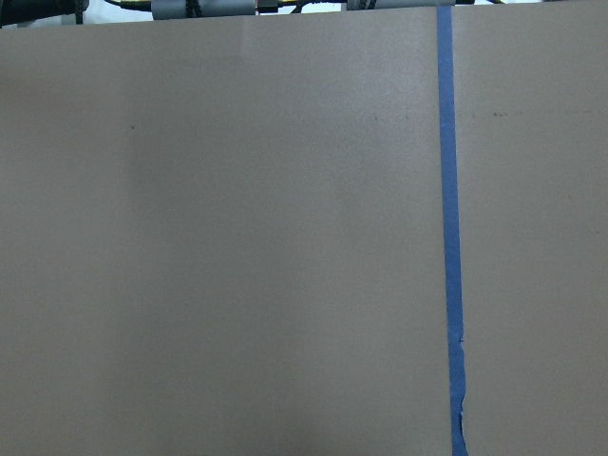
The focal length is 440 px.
distance camera point 142,63
a: 14.9cm b: 31.4cm c: 21.6cm
Answer: b
Depth to point 426,351, please.
a: 28.2cm b: 20.1cm
Answer: a
Depth estimate for point 254,197, please.
a: 56.5cm b: 29.9cm c: 106.9cm d: 202.3cm
Answer: b
please estimate depth for point 192,184
a: 134.7cm b: 30.2cm c: 63.8cm d: 284.6cm
Answer: b
Looking at this photo, what's the depth of point 517,250?
a: 19.6cm b: 28.7cm
Answer: b
Tell me if point 17,358 is nearer to the camera than 40cm.
a: Yes b: No
Answer: a
Measure how far point 426,351 and point 254,197 are from each other.
a: 15.1cm b: 22.2cm
Answer: a
